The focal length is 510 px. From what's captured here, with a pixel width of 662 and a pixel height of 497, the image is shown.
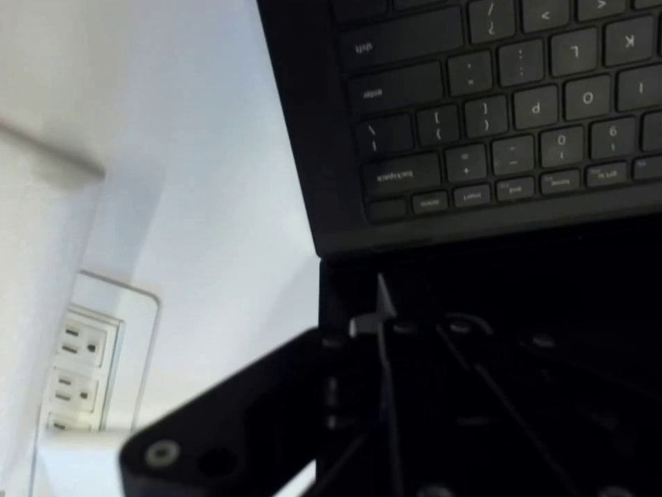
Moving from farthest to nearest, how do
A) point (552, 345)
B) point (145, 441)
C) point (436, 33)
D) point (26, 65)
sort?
point (26, 65)
point (436, 33)
point (552, 345)
point (145, 441)

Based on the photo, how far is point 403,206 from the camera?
0.221 meters

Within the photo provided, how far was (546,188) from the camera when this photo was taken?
215 millimetres

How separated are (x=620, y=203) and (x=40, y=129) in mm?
255

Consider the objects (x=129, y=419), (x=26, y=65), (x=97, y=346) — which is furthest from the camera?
(x=129, y=419)

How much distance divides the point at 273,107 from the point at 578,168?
12.8 centimetres

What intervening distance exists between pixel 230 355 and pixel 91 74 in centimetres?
15.3

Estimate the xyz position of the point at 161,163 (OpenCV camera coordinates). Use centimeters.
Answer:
(-7.7, -3.9, 22.7)

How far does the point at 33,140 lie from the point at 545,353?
0.746 feet

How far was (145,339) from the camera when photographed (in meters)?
0.269

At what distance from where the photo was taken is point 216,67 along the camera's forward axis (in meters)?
0.207

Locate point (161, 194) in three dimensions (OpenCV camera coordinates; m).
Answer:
(-0.079, -0.025, 0.233)

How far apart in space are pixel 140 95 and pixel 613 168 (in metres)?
0.198

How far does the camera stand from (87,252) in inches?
9.84

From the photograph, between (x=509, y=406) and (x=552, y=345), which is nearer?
(x=509, y=406)

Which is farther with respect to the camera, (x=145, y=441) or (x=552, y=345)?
(x=552, y=345)

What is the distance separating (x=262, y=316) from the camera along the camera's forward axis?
25.8 centimetres

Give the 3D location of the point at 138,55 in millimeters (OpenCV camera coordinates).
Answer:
(-80, -80, 207)

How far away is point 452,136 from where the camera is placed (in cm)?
20.7

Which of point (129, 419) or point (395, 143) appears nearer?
point (395, 143)

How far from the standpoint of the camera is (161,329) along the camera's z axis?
267 mm

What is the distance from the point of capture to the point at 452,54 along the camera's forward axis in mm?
196

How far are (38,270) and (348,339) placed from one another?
175mm
